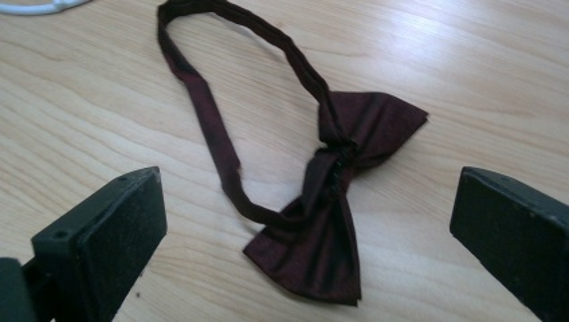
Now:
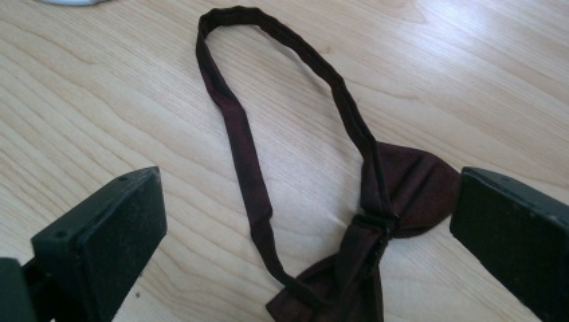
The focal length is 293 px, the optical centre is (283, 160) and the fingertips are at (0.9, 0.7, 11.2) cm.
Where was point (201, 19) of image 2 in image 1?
[159, 9]
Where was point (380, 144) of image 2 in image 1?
[335, 92]
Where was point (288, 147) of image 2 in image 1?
[250, 108]
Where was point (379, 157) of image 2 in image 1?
[332, 98]
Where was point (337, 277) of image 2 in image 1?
[302, 201]
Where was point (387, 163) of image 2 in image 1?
[343, 108]
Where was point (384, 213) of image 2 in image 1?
[340, 140]
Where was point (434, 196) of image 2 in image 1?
[390, 127]
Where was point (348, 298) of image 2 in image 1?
[319, 226]
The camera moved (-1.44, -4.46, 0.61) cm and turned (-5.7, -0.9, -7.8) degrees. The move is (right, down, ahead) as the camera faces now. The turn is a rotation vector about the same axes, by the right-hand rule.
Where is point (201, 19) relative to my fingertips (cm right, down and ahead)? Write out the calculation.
Match in image 1: (159, 9)
Lens distortion: small
Corrected for the turn = (159, 9) rotated by (5.7, 0.9, 7.8) degrees = (182, -45)
Shift in y = -45 − 19 = -64 px
Pixels from centre = -45 − 160 = -205 px
Depth = (focal length × move down − pixels from centre × move ahead) / shift = (293 × (-4.46) − (-205) × 0.61) / (-64) = (-1306.78 − (-125.05)) / (-64) = -1181.73 / (-64) = 18.5 cm
Right of the camera ≈ -5.2 cm
Down from the camera ≈ -9.0 cm
Offset = (right, down, depth) − fingertips = (-5.2, -9.0, 18.5) − (0.9, 0.7, 11.2) = (-6.1, -9.7, 7.3) cm
Between the fingers? no
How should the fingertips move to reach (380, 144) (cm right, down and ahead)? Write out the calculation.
Match in image 1: (335, 92)
Lens distortion: small
Corrected for the turn = (335, 92) rotated by (5.7, 0.9, 7.8) degrees = (352, 69)
Shift in y = 69 − 144 = -75 px
Pixels from centre = 69 − 160 = -91 px
Depth = (focal length × move down − pixels from centre × move ahead) / shift = (293 × (-4.46) − (-91) × 0.61) / (-75) = (-1306.78 − (-55.51)) / (-75) = -1251.27 / (-75) = 16.7 cm
Right of the camera = (x − centre x) × depth / focal length = (380 − 283) × 16.7 / 293 = 5.5 cm
Down from the camera = (y − centre y) × depth / focal length = (144 − 160) × 16.7 / 293 = -0.9 cm
Offset = (right, down, depth) − fingertips = (5.5, -0.9, 16.7) − (0.9, 0.7, 11.2) = (4.6, -1.6, 5.5) cm
Between the fingers? no
